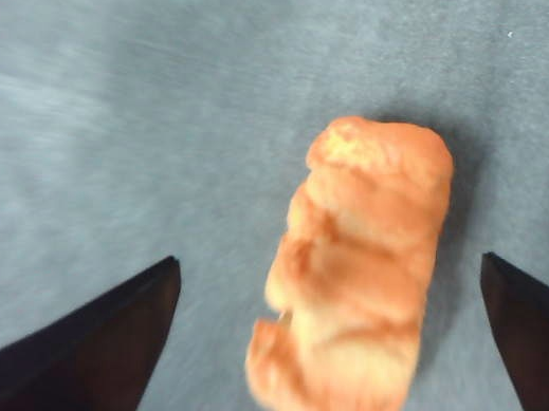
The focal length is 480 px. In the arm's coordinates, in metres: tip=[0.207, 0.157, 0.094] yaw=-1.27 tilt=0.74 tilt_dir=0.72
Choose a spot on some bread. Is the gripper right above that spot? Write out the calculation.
Bread: pixel (348, 279)
Where the gripper would land: (372, 277)
Error right in the picture ≈ -0.008 m
Error up in the picture ≈ -0.001 m
Picture right, in the arm's axes = (cos(yaw), sin(yaw)) = (cos(-1.27), sin(-1.27)) = (0.296, -0.955)
Picture up, in the arm's axes = (-sin(yaw), cos(yaw)) = (0.955, 0.296)
Move = error right × picture right + error up × picture up = -0.008 × (0.296, -0.955) + (-0.001) × (0.955, 0.296) = (-0.003, 0.007) m
New position = tip + move = (0.207, 0.157) + (-0.003, 0.007) = (0.204, 0.164) m
Length of the move = √((-0.003)² + 0.007²) = 0.008 m
Lined up (within 0.02 m)? 0.008 < 0.02, so yes
